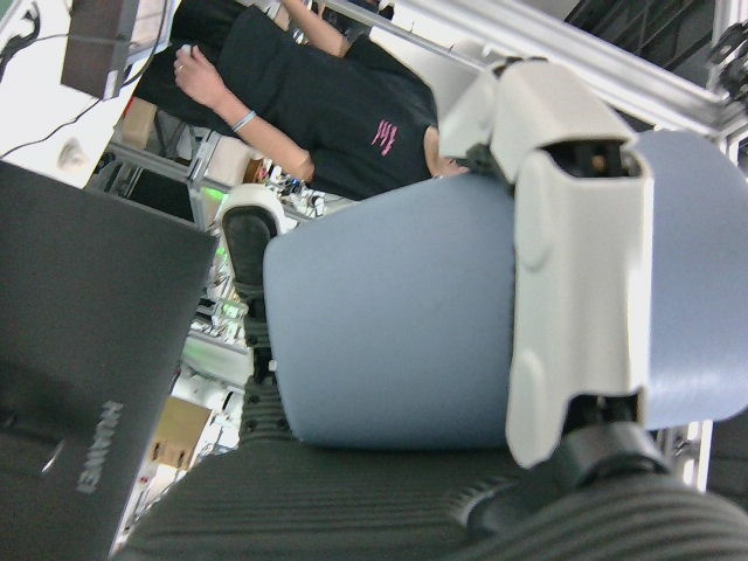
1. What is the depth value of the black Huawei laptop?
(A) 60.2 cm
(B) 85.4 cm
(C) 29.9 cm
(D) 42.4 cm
(A) 60.2 cm
